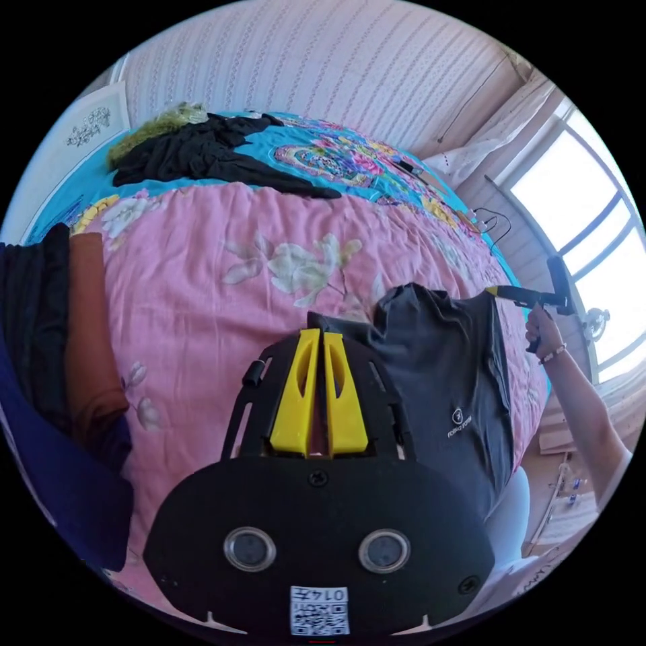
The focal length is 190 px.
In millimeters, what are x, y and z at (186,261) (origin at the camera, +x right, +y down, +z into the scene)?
(-227, -111, 247)

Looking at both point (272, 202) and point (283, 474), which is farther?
point (272, 202)

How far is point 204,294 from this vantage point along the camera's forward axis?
0.788 feet

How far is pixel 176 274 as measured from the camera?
9.16 inches

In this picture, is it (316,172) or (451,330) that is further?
(316,172)

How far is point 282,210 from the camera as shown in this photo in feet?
1.211

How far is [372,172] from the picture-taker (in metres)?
0.678

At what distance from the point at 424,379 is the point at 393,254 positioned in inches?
11.88

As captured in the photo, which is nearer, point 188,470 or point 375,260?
point 188,470

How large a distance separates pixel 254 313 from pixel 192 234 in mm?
207

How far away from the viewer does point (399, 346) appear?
0.321 meters

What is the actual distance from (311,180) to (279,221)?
25.7cm

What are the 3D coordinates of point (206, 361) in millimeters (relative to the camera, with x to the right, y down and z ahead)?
(-153, 41, 214)

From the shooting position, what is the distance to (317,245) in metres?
0.352

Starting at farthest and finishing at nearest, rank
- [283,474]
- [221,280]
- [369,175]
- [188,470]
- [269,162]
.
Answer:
[369,175] > [269,162] > [221,280] > [188,470] > [283,474]

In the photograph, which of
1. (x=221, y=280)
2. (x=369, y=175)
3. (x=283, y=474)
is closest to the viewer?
(x=283, y=474)

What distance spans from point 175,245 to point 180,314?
0.470 feet

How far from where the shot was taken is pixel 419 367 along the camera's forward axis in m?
0.328

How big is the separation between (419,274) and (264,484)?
1.674 ft

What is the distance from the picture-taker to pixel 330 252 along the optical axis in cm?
35.6

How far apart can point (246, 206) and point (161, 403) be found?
0.398m

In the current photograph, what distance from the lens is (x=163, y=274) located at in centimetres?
22.5

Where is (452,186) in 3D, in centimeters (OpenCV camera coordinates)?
(149.4, -168.0, 153.9)
